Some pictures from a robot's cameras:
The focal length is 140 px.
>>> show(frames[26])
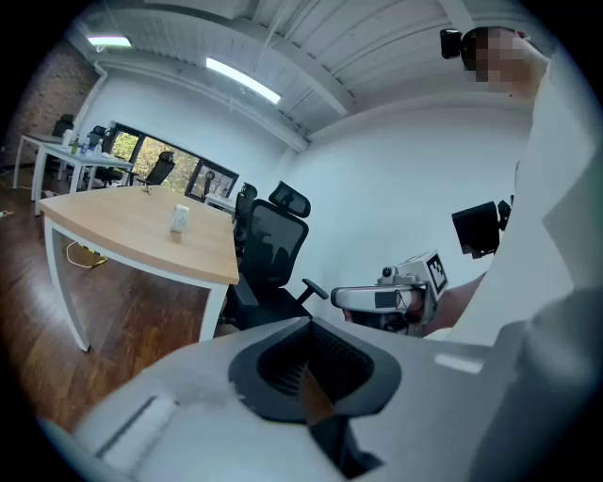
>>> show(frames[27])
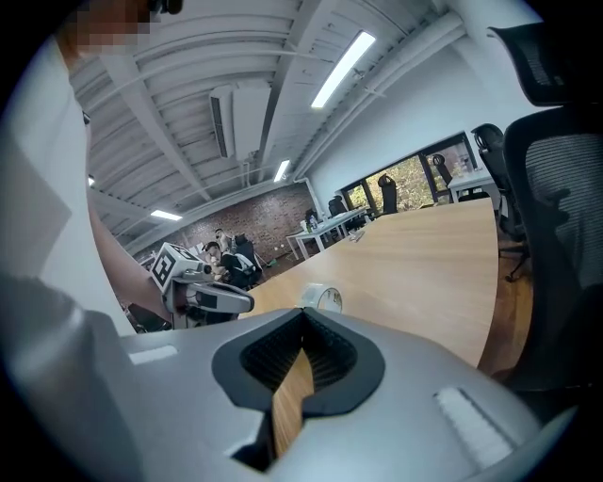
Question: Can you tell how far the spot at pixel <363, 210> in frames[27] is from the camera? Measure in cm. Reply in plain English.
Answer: Maybe 230.7 cm.

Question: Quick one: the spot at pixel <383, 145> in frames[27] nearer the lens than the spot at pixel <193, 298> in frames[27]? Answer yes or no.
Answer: No

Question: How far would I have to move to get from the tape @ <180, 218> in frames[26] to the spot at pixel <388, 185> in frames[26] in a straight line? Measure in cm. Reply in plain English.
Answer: Around 124.9 cm.

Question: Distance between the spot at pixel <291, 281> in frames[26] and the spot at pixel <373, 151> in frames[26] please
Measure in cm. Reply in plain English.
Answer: The distance is about 152.4 cm.

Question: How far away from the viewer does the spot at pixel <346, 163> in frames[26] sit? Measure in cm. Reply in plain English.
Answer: Looks like 139.5 cm.

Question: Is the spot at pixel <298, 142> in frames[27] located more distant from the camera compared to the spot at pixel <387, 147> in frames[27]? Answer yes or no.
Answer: Yes

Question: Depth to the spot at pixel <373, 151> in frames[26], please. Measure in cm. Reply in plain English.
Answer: 114.5 cm, roughly.

